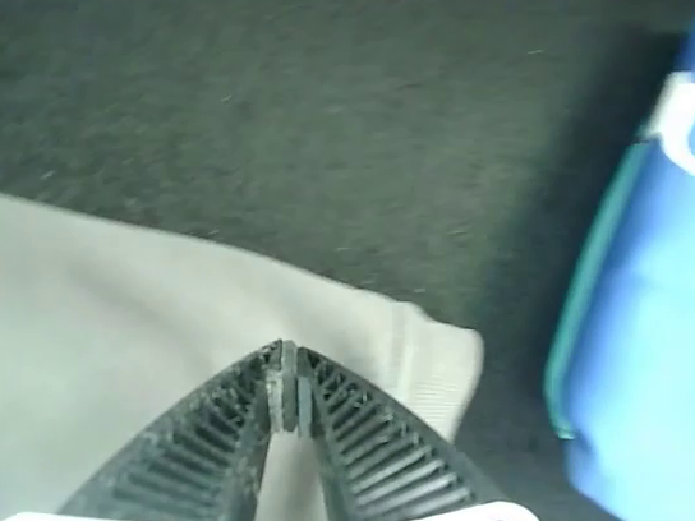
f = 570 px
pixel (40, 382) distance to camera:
17.0 centimetres
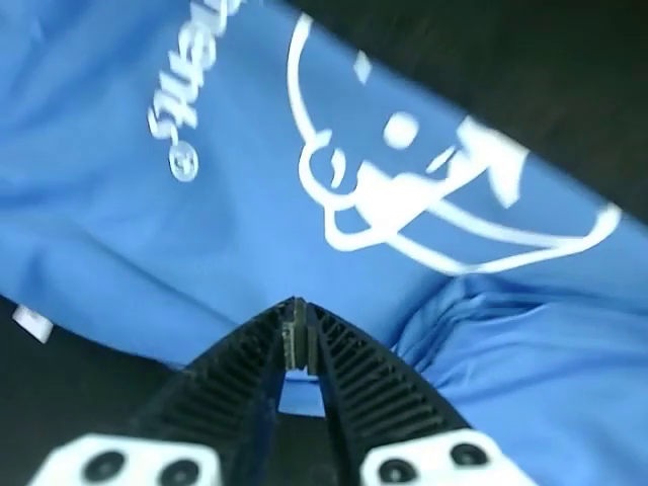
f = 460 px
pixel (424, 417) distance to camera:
8.7 centimetres
